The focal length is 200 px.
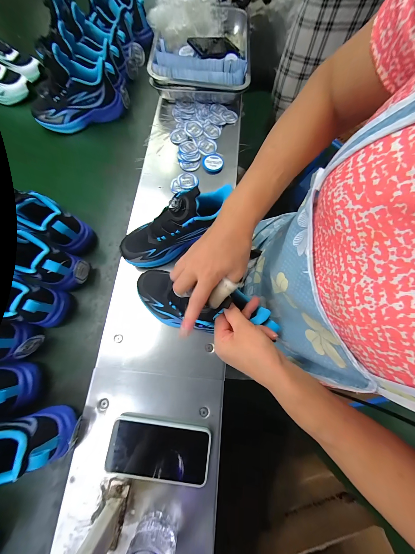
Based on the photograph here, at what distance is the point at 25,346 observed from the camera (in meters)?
0.351

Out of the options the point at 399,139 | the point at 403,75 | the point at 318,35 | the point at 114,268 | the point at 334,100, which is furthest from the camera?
the point at 318,35

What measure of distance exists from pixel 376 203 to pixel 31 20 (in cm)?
170.7

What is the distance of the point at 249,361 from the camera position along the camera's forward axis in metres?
0.224

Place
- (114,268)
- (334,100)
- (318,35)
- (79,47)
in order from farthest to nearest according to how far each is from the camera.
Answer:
(318,35) > (79,47) > (114,268) > (334,100)

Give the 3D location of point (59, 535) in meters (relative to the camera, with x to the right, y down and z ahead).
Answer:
(-0.218, 0.381, 0.288)

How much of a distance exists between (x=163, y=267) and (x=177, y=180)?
222 millimetres

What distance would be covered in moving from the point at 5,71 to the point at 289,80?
880mm

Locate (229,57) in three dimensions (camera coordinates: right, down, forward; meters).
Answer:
(0.060, -0.593, 0.530)

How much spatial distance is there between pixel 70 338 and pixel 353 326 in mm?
489

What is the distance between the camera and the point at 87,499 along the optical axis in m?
0.301

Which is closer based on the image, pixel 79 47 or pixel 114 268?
pixel 114 268

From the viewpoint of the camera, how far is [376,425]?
0.664 feet

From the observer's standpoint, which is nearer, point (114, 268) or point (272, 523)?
point (114, 268)

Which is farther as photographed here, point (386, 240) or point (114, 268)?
point (114, 268)

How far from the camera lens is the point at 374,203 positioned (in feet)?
0.425

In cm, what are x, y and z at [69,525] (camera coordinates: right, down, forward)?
(-20.6, 37.1, 29.2)

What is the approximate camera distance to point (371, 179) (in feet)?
0.426

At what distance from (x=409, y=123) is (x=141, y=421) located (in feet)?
1.484

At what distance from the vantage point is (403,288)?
0.387 feet

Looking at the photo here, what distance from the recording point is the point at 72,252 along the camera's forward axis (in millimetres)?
427

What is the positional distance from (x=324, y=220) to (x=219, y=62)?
62.7 cm

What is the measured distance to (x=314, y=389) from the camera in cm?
21.2
